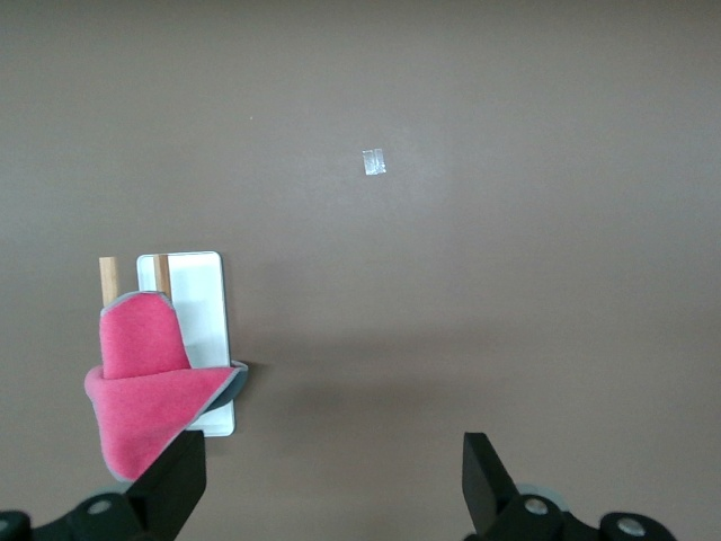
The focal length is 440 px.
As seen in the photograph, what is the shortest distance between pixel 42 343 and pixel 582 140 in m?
0.742

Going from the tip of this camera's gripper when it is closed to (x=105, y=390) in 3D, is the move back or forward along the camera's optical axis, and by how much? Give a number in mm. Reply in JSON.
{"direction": "forward", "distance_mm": 263}

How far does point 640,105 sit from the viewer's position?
53.5cm

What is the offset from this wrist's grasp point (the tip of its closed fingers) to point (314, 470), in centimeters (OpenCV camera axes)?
(-5.5, 19.6, 41.2)

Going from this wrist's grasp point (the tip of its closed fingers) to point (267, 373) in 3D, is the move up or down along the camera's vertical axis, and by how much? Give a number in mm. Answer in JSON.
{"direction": "down", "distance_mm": 65}

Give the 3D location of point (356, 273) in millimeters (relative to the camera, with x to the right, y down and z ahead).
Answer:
(-9, -3, 556)

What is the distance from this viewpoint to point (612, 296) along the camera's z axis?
55.2 centimetres

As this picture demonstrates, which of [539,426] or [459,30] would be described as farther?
[539,426]

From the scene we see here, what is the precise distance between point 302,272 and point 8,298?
15.27 inches

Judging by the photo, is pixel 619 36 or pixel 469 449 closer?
pixel 469 449

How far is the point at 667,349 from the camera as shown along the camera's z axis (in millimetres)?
556

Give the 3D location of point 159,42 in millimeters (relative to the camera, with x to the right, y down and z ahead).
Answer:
(-254, -290, 538)

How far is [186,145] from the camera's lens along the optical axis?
54.7cm

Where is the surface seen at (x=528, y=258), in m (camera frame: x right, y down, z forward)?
(0.208, -0.021, 0.551)

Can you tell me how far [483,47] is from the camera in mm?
532

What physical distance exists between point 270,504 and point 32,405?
1.129 ft

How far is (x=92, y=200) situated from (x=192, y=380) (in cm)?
28.3

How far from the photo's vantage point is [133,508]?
0.354ft

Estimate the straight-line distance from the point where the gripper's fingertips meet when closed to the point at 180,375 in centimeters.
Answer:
34.0

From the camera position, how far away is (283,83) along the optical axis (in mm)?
539

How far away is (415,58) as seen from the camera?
0.535 metres

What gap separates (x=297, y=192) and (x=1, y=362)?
45.3 cm

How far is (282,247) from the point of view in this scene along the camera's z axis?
555 mm

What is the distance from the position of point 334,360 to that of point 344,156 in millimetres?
259
